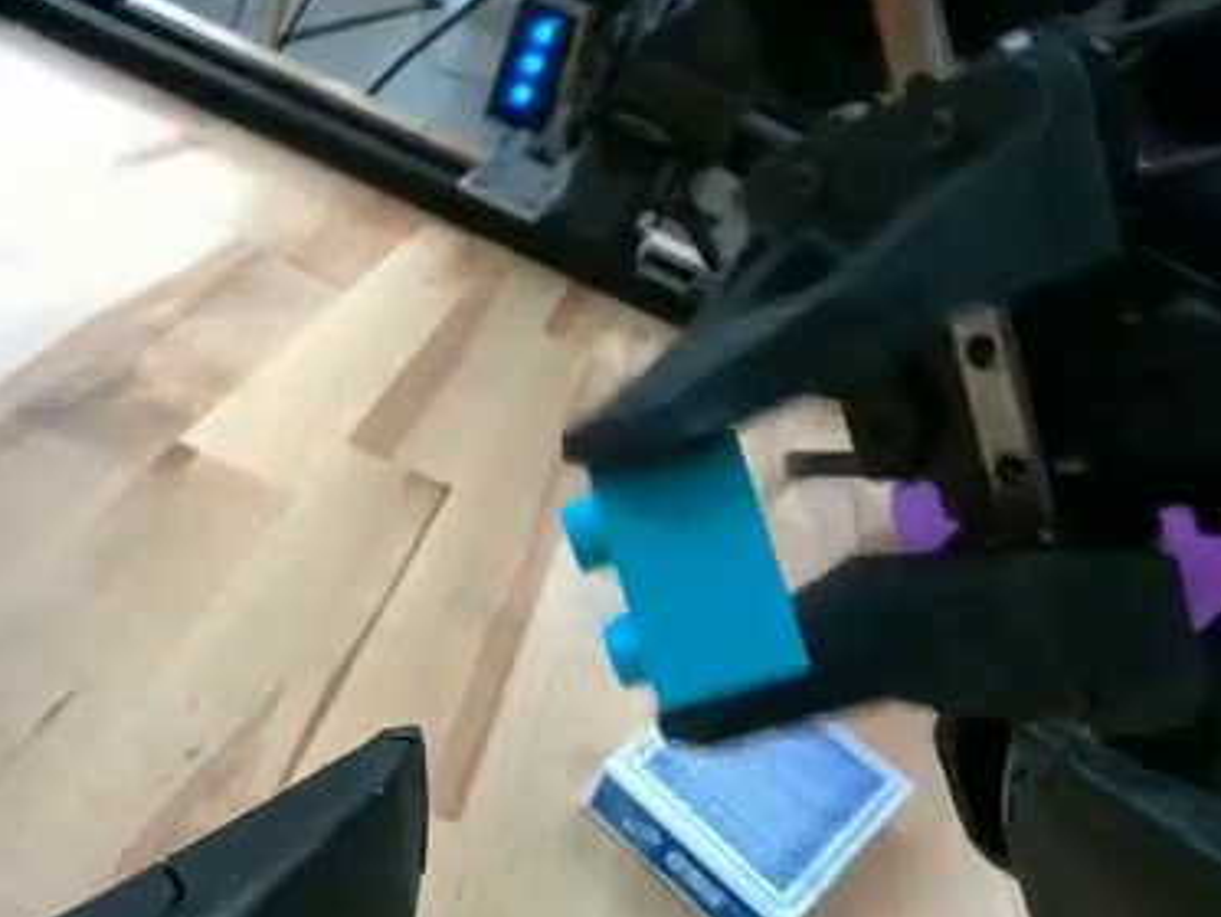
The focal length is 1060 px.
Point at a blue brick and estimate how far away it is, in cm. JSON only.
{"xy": [685, 571], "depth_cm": 12.5}
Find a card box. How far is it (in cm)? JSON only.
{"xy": [754, 817], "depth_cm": 29.7}
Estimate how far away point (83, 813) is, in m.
0.23
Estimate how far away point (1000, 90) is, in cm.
13.8
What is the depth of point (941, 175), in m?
0.14
